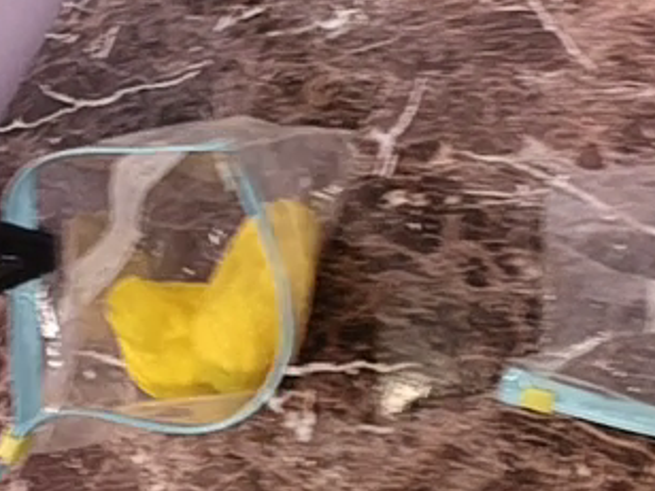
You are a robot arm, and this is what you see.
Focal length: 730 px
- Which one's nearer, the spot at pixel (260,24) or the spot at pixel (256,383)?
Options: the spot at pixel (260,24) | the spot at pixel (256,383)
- the spot at pixel (256,383)
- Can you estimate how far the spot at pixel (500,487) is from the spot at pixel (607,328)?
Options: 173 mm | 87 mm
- 87 mm
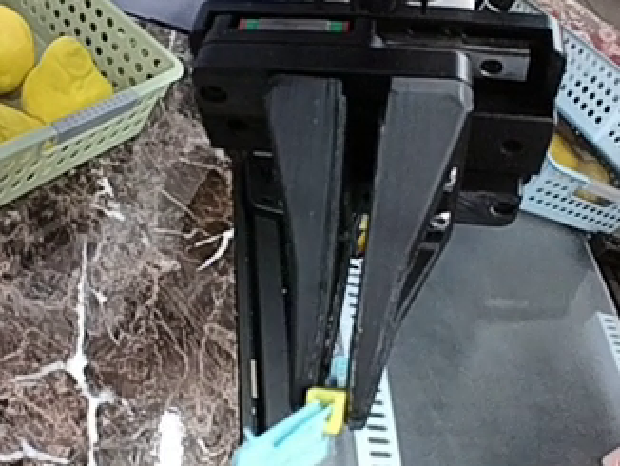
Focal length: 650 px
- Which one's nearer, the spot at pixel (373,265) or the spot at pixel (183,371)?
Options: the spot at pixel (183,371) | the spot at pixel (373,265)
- the spot at pixel (373,265)
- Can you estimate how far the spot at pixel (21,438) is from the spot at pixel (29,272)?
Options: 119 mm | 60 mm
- 119 mm
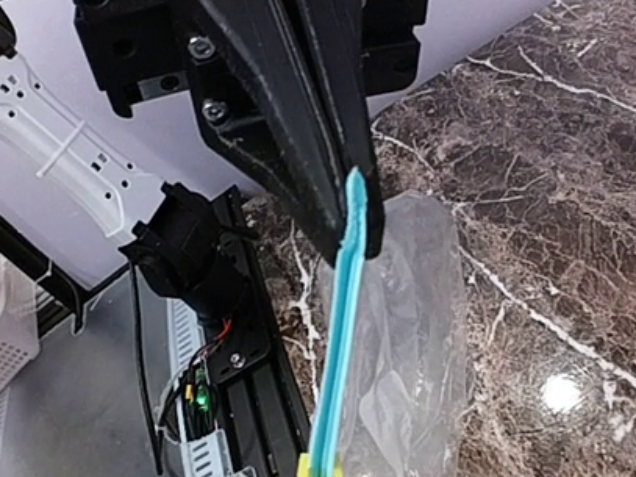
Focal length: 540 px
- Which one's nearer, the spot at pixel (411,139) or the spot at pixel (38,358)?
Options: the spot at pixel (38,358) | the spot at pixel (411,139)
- the spot at pixel (411,139)
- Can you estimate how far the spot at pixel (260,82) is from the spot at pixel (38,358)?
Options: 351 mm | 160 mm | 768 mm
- 768 mm
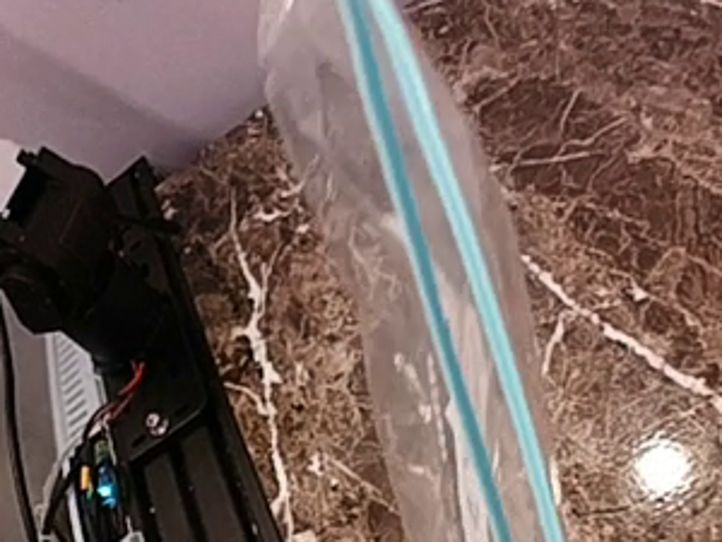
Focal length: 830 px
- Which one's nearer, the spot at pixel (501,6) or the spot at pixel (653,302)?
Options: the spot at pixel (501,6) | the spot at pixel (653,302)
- the spot at pixel (653,302)
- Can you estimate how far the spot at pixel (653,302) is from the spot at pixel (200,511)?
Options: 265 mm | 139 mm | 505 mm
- 265 mm
